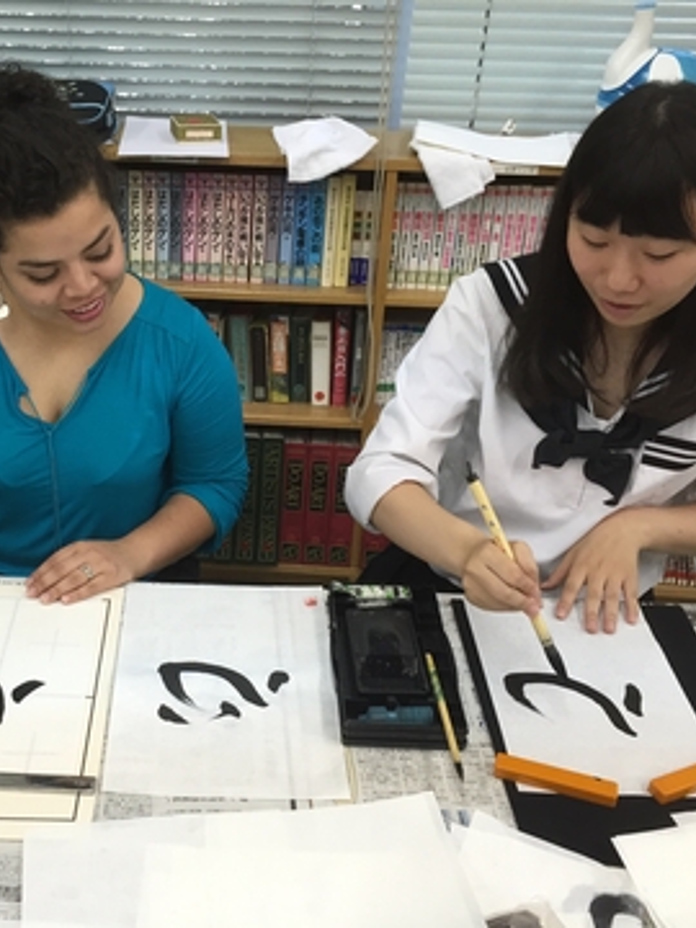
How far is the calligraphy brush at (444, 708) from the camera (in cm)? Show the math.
Edges: (427, 651), (461, 779)
Physical size across the line of sight ≈ 12.1 cm
Size in the image = √((461 - 427)² + (779 - 651)²) = 132 px
Focal length ≈ 1020 px
Distance from the camera = focal length · physical size / size in the image = 1020 · 12.1 / 132 = 93.5 cm
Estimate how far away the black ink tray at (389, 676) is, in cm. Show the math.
Edges: (397, 585), (397, 747)
Physical size across the line of sight ≈ 15.7 cm
Size in the image = 747 - 585 = 162 px
Distance from the camera = focal length · physical size / size in the image = 1020 · 15.7 / 162 = 98.9 cm
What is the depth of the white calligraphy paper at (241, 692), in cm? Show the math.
Edges: (101, 777), (348, 777)
Physical size across the line of sight ≈ 23.8 cm
Size in the image = 348 - 101 = 247 px
Distance from the camera = focal length · physical size / size in the image = 1020 · 23.8 / 247 = 98.3 cm
